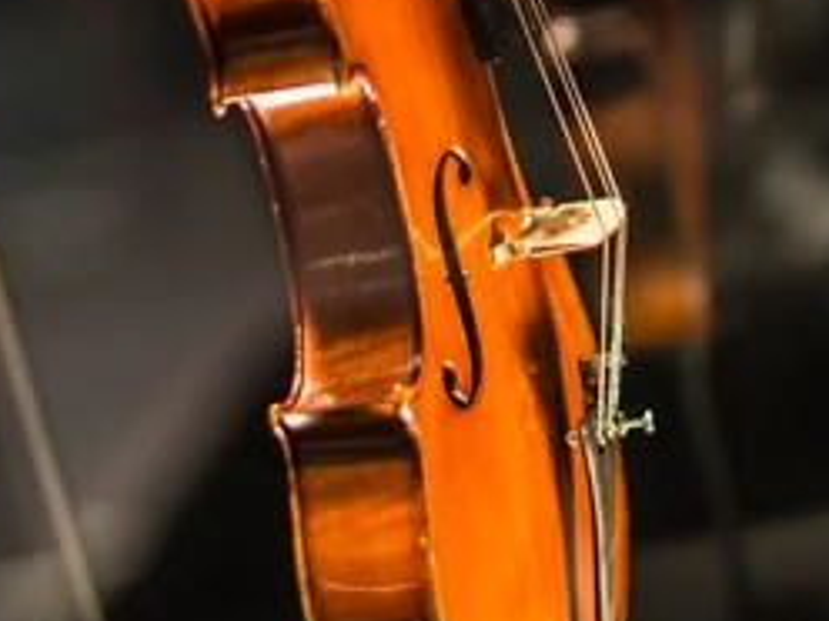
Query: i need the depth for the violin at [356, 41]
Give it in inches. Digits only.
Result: 35.4
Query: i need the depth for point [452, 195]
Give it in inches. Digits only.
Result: 36.5
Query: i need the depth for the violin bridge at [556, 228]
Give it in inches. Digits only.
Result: 37.3
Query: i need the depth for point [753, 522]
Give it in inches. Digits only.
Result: 49.3
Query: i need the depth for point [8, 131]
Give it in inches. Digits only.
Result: 52.5
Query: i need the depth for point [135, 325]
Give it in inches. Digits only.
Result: 55.1
